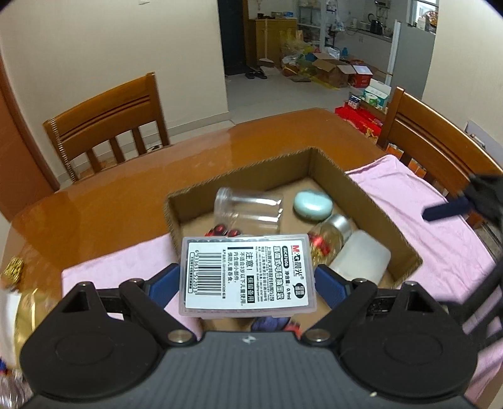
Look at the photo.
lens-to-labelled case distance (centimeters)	13.8
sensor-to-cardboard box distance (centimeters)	27.6
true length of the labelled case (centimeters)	8.2
